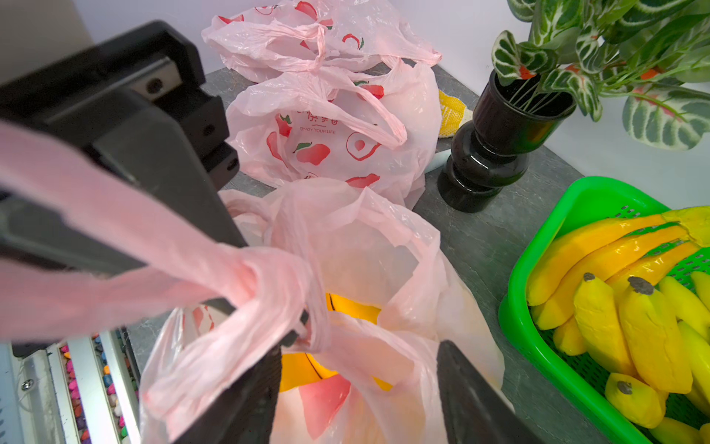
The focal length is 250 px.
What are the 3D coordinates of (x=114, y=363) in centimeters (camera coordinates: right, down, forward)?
(-27.7, 15.8, 28.3)

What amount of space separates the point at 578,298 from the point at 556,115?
0.543 feet

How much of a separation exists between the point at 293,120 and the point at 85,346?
388 mm

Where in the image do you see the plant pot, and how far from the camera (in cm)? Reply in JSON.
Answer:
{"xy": [488, 154], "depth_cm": 31.7}

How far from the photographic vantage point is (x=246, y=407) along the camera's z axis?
68mm

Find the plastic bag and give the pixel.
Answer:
[364,238]

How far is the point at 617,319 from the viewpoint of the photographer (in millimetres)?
217

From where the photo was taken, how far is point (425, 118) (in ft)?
1.369

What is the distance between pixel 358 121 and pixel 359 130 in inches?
0.51

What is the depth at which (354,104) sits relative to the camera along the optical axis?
0.429 meters

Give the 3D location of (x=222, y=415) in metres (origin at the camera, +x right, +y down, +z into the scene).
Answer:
(-0.033, 0.046, 0.061)

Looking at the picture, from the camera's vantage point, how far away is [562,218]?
0.981 feet

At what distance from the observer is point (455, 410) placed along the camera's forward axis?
0.081 meters

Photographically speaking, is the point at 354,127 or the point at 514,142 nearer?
the point at 514,142

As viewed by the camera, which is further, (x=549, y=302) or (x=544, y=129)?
(x=549, y=302)

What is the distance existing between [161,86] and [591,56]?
0.284m

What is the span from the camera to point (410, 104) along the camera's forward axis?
1.447ft

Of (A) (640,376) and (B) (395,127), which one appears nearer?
(A) (640,376)

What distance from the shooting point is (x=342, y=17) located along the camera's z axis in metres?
0.528
